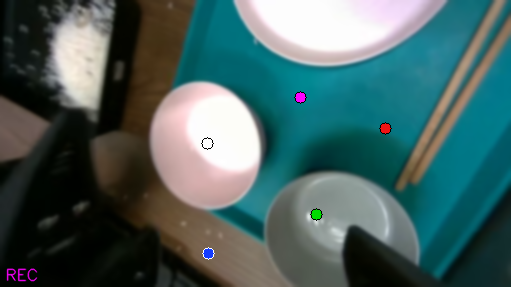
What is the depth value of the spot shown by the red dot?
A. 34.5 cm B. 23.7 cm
B
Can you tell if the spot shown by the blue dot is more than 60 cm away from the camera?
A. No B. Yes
A
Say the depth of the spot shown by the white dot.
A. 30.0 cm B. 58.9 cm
A
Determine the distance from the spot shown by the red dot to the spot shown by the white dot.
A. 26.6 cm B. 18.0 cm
B
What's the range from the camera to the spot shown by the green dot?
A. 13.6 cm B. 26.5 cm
B
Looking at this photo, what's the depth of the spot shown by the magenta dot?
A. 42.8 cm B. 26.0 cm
B
